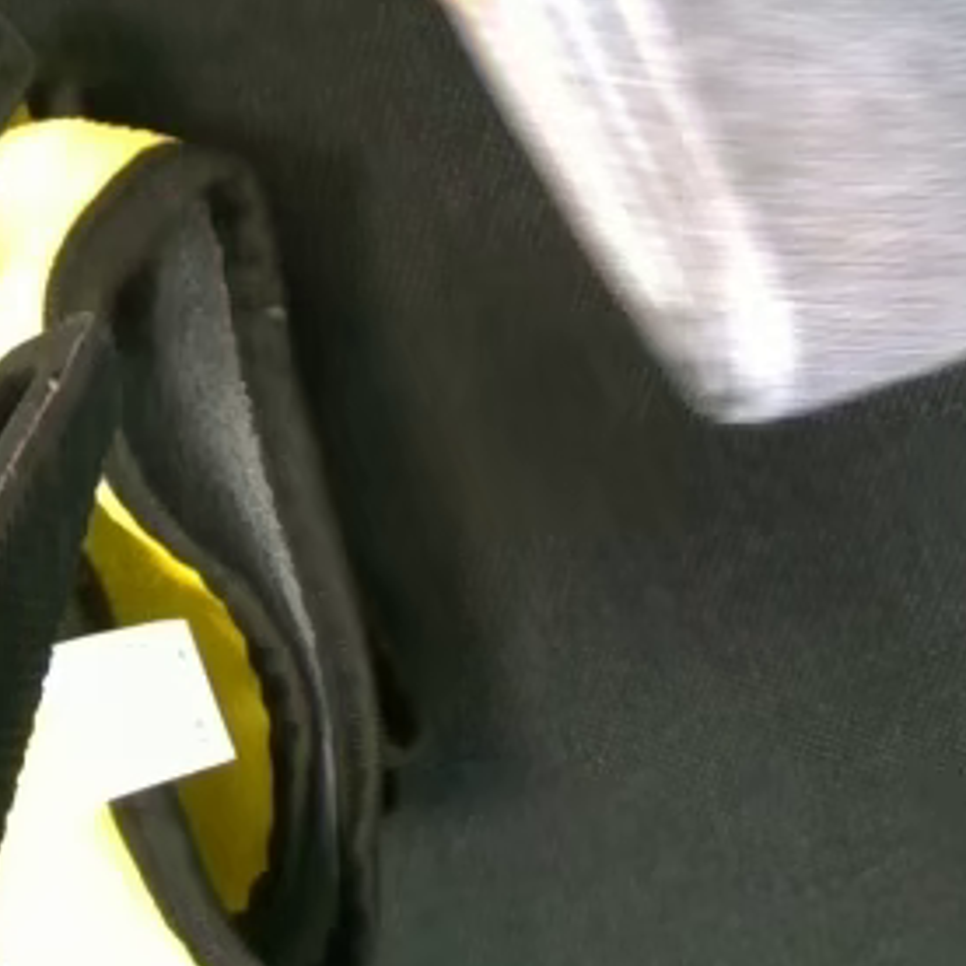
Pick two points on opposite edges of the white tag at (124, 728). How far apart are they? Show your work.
Real size ≈ 2.4 cm
Endpoints: (93, 633), (144, 786)
Apparent size = √((144 - 93)² + (786 - 633)²) = 161 px
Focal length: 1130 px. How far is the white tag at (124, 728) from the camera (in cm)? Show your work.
Depth = focal length × real size / apparent size = 1130 × 2.4 / 161 = 16.8 cm
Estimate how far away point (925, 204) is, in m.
0.19
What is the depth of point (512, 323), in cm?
21.0
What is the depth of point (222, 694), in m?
0.18
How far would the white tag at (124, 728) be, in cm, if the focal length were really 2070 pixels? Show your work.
Depth = focal length × real size / apparent size = 2070 × 2.4 / 161 = 30.9 cm
